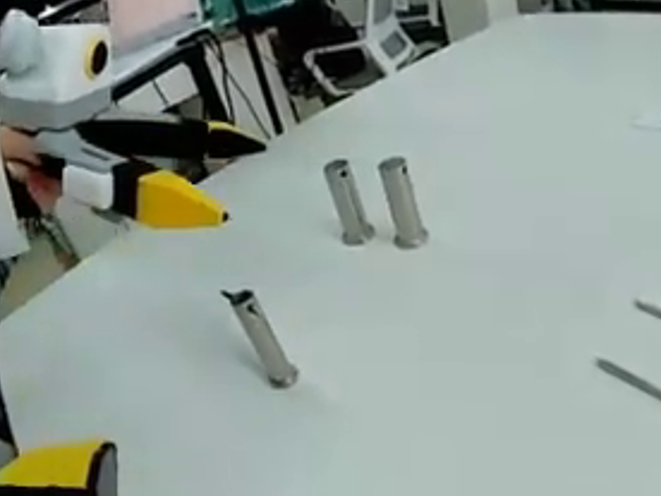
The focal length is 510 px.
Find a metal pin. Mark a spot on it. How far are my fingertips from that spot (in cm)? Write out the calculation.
Where the fingertips would meet: pixel (393, 460), depth ≈ 12.5 cm
Metal pin: pixel (410, 231), depth ≈ 36.7 cm
Ahead = object depth - fingertip depth = 36.7 - 12.5 = 24.2 cm
Right of the fingertips ≈ 2.0 cm
Down from the fingertips ≈ -6.0 cm
Total distance = √(ahead² + right² + down²) = √(24.2² + 2.0² + (-6.0)²) = 25.0 cm
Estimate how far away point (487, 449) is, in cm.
21.2
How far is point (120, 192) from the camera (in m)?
0.232
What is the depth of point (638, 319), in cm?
25.0
